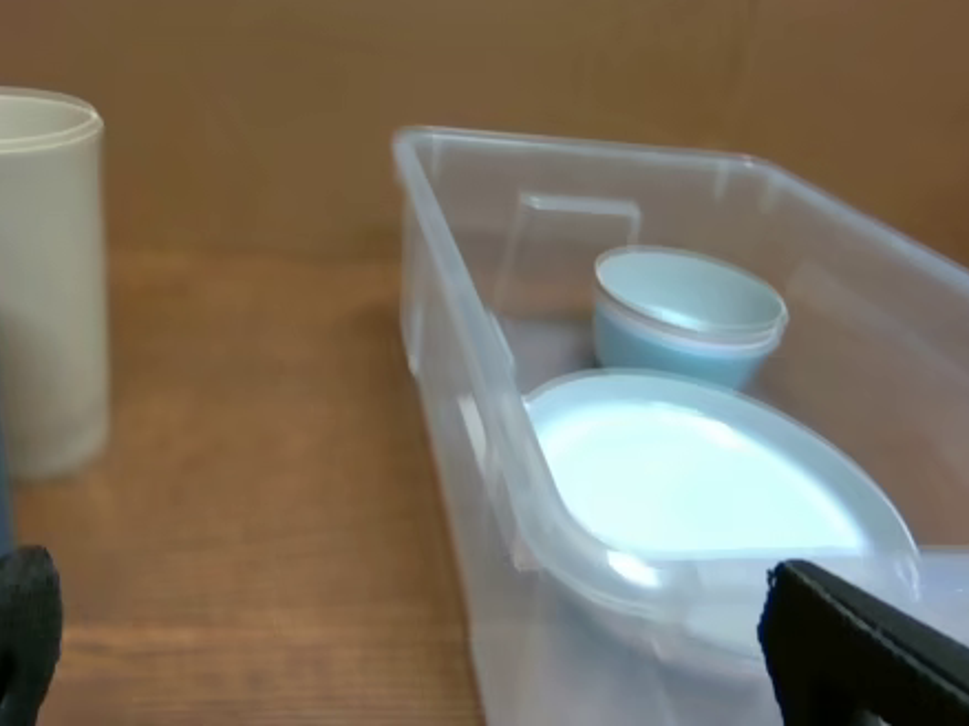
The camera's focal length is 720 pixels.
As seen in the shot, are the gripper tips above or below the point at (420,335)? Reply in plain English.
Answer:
The gripper tips appear below the point at (420,335) in the shot.
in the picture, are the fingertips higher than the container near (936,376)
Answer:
Nope.
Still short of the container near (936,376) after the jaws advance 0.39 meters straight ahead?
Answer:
nope
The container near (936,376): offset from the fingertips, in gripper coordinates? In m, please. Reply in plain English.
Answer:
Move 0.269 meters to the right, 0.111 meters down and 0.250 meters forward.
